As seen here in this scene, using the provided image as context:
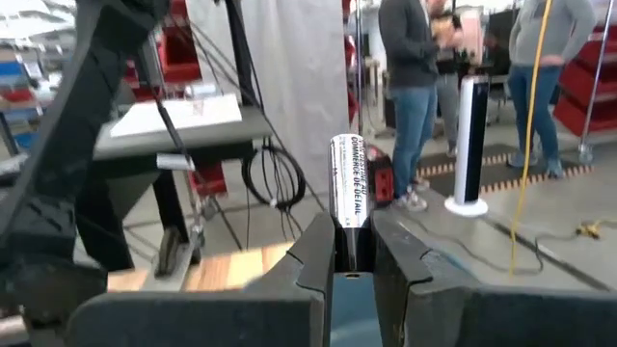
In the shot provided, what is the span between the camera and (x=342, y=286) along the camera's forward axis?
1.018 ft

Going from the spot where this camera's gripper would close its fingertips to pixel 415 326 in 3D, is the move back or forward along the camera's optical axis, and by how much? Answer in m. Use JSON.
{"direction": "back", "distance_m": 0.048}

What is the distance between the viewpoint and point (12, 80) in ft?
9.734

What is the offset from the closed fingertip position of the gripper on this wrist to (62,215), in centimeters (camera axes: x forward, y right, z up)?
(16.2, -23.2, -1.6)

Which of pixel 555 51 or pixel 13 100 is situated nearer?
pixel 555 51

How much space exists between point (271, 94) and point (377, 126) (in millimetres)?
3053

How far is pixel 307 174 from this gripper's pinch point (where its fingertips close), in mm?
1919

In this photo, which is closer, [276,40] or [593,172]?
[276,40]

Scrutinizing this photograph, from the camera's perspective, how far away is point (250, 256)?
46.2 cm

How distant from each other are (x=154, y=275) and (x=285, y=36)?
5.329 feet

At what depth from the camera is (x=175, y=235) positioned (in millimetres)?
457

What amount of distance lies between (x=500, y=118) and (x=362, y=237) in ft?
15.590

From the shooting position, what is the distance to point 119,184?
0.674m

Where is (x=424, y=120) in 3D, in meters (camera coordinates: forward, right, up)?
(2.082, 0.738, 0.372)

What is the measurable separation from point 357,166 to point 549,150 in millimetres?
3278

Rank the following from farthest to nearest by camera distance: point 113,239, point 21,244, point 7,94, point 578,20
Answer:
point 7,94 → point 578,20 → point 113,239 → point 21,244

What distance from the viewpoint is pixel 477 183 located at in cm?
221.7

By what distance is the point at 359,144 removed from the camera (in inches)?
4.66

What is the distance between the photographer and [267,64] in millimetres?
1764

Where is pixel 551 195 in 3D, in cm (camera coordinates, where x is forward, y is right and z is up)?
(236.6, 182.0, -15.0)

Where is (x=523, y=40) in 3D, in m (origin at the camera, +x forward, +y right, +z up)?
(2.423, 1.645, 1.065)

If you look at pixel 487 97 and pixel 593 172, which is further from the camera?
pixel 593 172

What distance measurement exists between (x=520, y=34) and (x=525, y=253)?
1.758 metres

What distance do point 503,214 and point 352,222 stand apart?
8.022 ft

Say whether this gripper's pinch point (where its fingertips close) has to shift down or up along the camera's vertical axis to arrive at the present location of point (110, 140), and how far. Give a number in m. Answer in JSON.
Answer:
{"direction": "up", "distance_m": 0.093}

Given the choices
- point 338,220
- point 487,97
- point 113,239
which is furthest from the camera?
point 487,97

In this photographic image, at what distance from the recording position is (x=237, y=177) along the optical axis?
1872mm
